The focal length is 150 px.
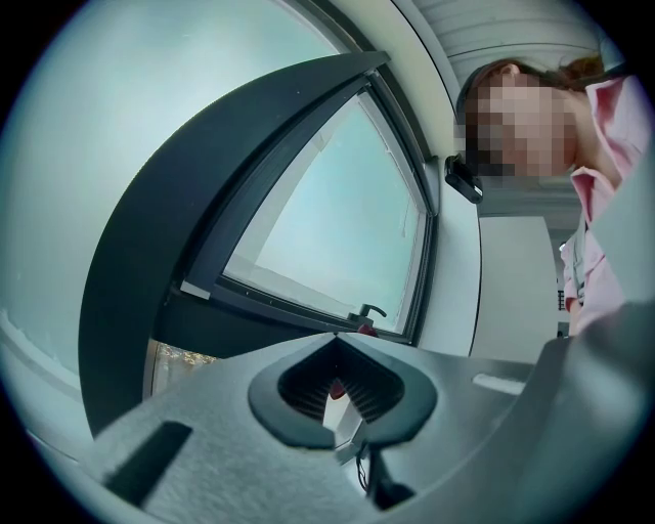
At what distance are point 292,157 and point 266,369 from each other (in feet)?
0.831

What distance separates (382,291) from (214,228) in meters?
0.570

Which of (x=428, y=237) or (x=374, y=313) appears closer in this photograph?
(x=374, y=313)

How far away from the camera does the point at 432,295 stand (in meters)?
0.733

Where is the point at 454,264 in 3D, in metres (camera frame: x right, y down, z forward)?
(0.691, 0.034, 0.725)

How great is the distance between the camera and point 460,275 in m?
0.685

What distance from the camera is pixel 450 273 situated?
0.719 m

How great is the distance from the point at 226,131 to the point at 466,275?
1.018 metres

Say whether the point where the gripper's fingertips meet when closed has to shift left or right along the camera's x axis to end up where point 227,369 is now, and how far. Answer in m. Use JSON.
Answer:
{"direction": "left", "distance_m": 0.058}

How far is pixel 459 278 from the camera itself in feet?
2.238

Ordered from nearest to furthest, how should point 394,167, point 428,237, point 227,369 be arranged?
point 227,369 → point 394,167 → point 428,237

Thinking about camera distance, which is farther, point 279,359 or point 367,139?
point 367,139

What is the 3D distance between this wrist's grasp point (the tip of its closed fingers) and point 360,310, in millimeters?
360

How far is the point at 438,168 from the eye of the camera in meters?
1.017

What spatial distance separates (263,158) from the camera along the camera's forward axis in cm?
17.5

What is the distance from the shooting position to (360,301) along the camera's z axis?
1.573ft

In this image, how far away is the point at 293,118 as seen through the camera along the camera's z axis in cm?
17.9

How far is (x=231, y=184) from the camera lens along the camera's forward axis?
0.483ft

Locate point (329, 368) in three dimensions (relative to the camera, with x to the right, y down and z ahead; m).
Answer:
(-0.001, 0.074, 0.091)

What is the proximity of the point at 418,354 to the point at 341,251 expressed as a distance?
0.350m

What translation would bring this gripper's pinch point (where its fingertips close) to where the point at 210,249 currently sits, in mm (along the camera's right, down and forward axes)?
(-138, -64, 34)

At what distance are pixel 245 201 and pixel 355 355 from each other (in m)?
0.192

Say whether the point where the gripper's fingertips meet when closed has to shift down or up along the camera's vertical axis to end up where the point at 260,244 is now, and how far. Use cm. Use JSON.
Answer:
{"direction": "up", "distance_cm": 8.0}

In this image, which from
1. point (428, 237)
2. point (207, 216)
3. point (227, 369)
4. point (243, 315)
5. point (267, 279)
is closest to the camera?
point (227, 369)

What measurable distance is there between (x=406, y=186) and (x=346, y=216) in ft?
1.858

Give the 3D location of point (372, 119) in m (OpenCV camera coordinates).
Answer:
(0.175, -0.587, 0.509)

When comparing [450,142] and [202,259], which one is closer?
[202,259]
